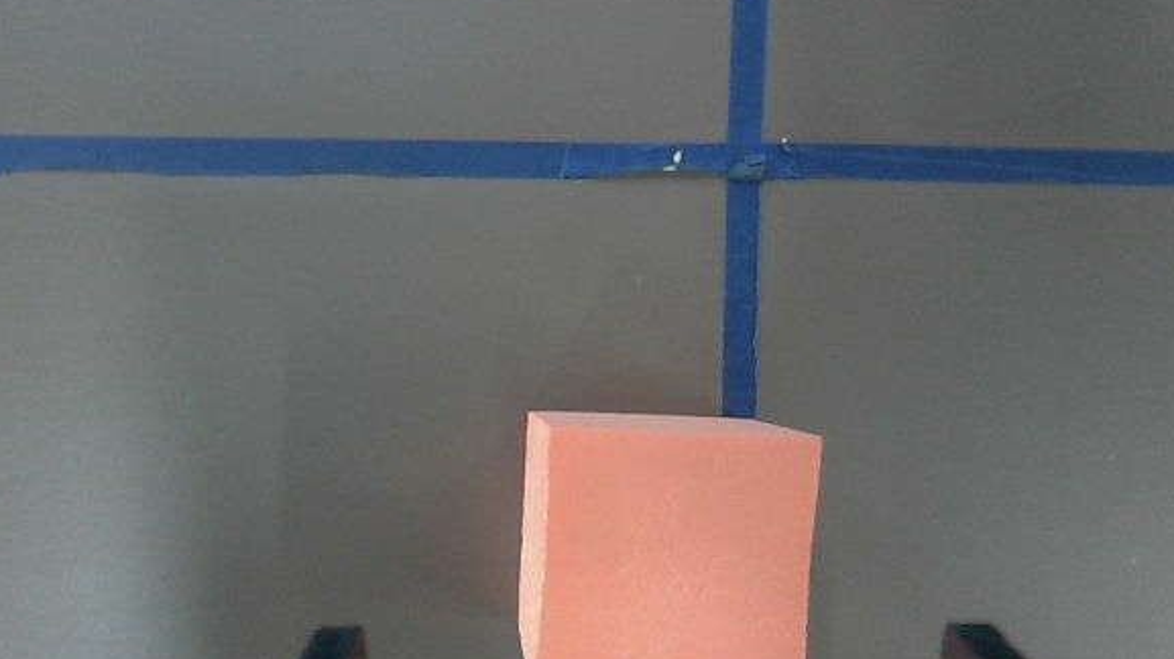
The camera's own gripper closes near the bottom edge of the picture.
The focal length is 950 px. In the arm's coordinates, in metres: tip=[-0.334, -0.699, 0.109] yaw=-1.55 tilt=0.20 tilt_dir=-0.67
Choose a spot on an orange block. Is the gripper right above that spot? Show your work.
Orange block: pixel (668, 535)
Spot straight below the gripper: (613, 589)
Gap right in the picture ≈ 0.012 m
Gap up in the picture ≈ 0.011 m
Picture right, in the arm's axes = (cos(yaw), sin(yaw)) = (cos(-1.55), sin(-1.55)) = (0.021, -1.000)
Picture up, in the arm's axes = (-sin(yaw), cos(yaw)) = (1.000, 0.021)
Move = gap right * picture right + gap up * picture up = 0.012 * (0.021, -1.000) + 0.011 * (1.000, 0.021) = (0.011, -0.012) m
Goal = tip + move = (-0.334, -0.699) + (0.011, -0.012) = (-0.323, -0.711) m
Distance to move = sqrt(0.011^2 + (-0.012)^2) = 0.016 m
Lined up (within 0.02 m)? 0.016 < 0.02, so yes
